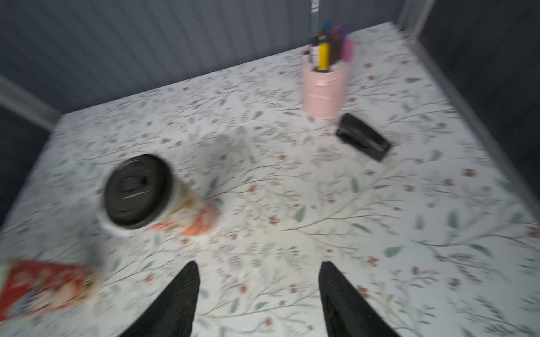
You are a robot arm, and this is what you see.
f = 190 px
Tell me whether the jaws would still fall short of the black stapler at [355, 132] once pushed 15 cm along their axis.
yep
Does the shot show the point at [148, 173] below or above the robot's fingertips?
above
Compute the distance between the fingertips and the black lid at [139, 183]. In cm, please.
approx. 19.0 cm
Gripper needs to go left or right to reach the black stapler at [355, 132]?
right
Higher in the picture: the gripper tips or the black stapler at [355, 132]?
the black stapler at [355, 132]
